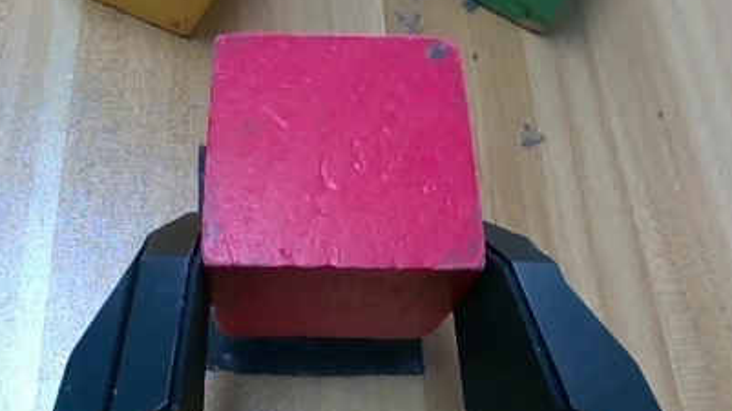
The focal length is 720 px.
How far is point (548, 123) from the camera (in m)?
0.186
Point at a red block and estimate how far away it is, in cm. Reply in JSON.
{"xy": [344, 231], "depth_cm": 10.4}
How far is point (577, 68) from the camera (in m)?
0.195
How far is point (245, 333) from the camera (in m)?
0.132
